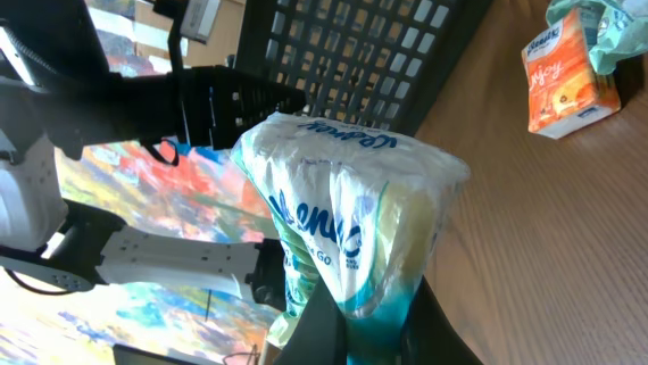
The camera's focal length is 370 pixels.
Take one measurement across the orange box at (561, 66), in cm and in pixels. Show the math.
Real span ≈ 7.3 cm
Opposite edges: (551, 27), (578, 129)
Apparent span = √((578 - 551)² + (129 - 27)²) = 106 px
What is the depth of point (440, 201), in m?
0.069
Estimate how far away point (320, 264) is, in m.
0.074
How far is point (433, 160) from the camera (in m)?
0.079
